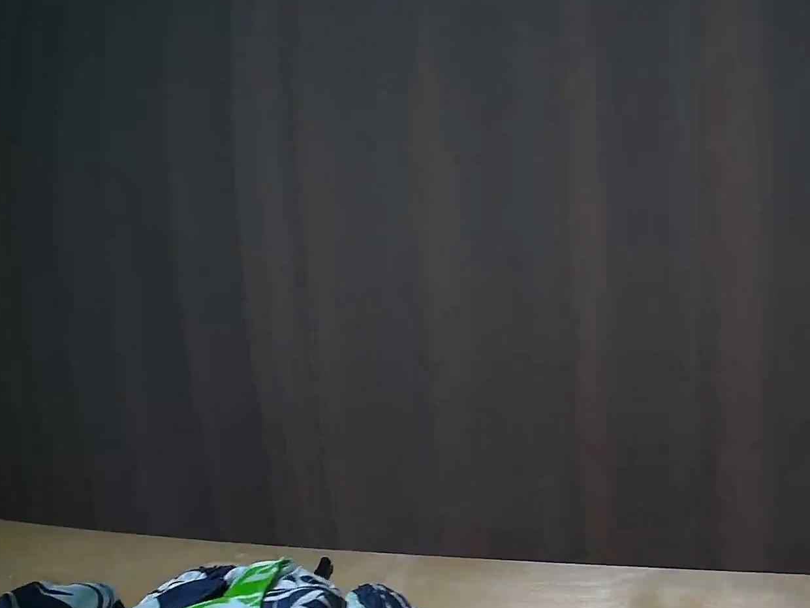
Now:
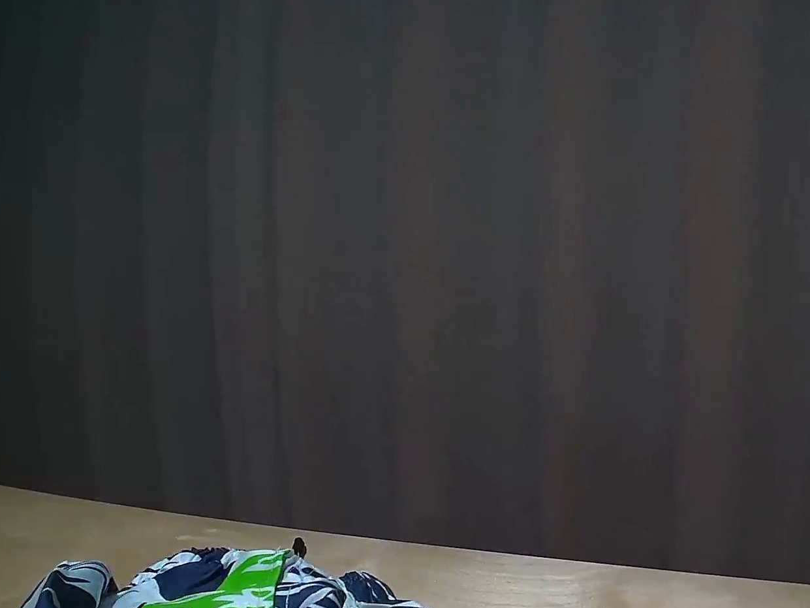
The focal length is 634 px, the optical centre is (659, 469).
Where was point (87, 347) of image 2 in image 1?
[127, 388]
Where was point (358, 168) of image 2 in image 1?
[378, 191]
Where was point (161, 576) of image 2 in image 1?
[164, 595]
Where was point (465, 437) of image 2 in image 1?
[502, 452]
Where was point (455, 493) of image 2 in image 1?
[496, 508]
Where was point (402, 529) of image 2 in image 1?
[446, 549]
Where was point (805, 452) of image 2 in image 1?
out of view
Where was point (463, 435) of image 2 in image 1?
[499, 450]
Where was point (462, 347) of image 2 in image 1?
[493, 360]
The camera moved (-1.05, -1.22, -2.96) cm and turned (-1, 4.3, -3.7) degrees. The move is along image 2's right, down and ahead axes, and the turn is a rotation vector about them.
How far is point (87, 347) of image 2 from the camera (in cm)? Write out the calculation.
Match in image 1: (127, 388)
Lens distortion: too large to triangulate
Depth by eye ≈ 112.5 cm
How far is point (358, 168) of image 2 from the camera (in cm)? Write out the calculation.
Match in image 1: (378, 191)
Lens distortion: too large to triangulate
Depth by eye ≈ 96.5 cm
